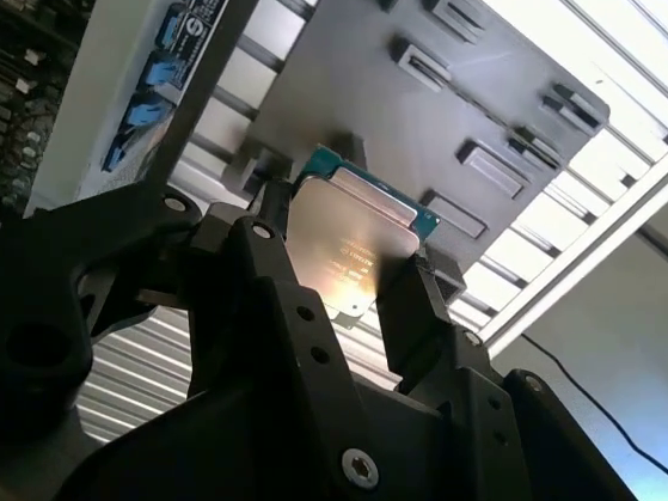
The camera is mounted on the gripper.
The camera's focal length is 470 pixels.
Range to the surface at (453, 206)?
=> 0.376 m
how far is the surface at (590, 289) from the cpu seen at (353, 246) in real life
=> 1.540 m
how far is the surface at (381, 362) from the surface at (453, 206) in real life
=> 0.186 m
